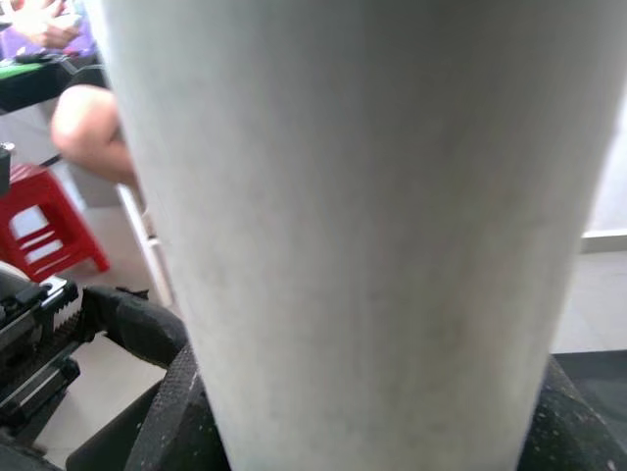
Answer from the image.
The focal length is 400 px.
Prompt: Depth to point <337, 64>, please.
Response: 3.9 centimeters

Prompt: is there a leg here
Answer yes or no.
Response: yes

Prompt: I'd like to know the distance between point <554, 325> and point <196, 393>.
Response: 5.7 centimeters

